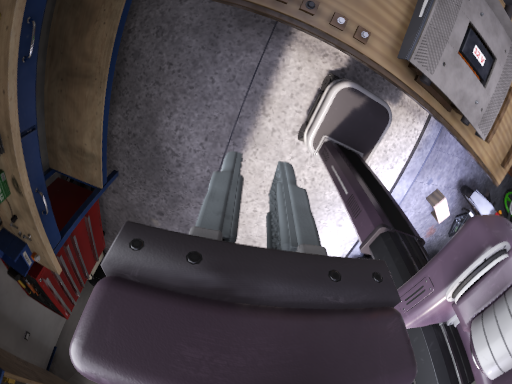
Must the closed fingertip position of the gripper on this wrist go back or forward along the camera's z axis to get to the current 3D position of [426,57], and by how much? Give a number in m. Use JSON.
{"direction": "forward", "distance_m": 0.121}

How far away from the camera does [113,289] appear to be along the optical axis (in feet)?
0.144

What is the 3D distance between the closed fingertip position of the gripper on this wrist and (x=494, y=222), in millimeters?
377

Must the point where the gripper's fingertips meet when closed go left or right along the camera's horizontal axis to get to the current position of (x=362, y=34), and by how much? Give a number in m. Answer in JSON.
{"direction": "right", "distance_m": 0.206}

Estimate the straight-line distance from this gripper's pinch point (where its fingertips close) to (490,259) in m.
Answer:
0.320

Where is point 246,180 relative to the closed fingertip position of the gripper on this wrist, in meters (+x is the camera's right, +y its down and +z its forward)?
(-0.065, -0.066, 1.368)

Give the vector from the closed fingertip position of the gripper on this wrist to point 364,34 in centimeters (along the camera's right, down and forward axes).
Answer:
(20.8, -29.0, 16.7)

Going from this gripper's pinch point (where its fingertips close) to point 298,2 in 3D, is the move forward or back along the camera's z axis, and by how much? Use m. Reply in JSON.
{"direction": "forward", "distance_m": 0.159}

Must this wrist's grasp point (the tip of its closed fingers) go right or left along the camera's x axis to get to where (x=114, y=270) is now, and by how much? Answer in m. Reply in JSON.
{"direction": "left", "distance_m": 0.038}

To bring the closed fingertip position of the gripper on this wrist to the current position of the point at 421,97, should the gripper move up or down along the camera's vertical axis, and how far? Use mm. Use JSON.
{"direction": "up", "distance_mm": 215}

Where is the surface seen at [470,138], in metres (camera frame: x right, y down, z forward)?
(0.646, -0.161, 0.440)

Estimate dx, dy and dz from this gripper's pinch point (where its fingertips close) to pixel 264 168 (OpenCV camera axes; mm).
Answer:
(56, -142, 1313)

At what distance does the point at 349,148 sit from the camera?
1.100 meters

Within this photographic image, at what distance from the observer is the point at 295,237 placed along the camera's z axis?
90mm

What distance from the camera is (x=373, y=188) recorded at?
75.3 cm

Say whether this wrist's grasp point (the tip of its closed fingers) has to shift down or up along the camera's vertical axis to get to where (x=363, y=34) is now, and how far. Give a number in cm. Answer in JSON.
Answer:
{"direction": "up", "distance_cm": 29.0}

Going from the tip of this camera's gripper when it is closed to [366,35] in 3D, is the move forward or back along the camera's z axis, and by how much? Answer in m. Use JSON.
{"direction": "forward", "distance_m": 0.167}
